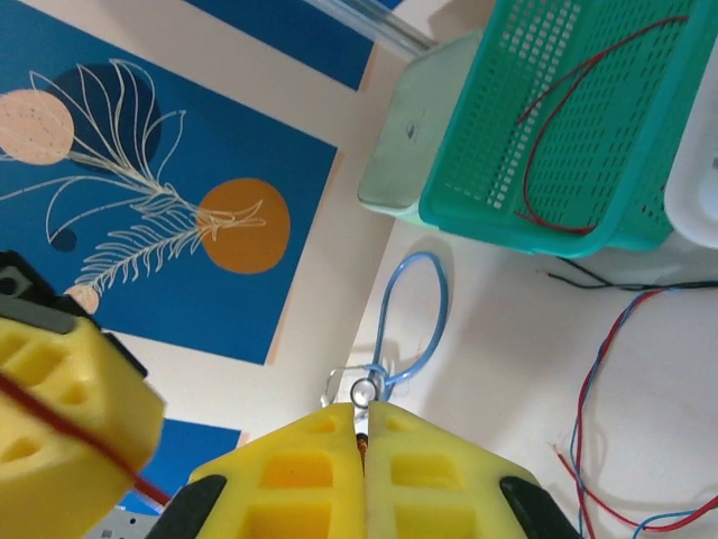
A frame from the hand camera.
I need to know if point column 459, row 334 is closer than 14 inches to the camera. nope
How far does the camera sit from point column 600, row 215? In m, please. roughly 0.416 meters
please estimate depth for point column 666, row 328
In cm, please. roughly 33.6 centimeters
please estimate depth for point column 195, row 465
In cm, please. roughly 76.3 centimeters
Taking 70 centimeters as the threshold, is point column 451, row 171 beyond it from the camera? nope
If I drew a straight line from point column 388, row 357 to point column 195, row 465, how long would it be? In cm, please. roughly 39.9 centimeters
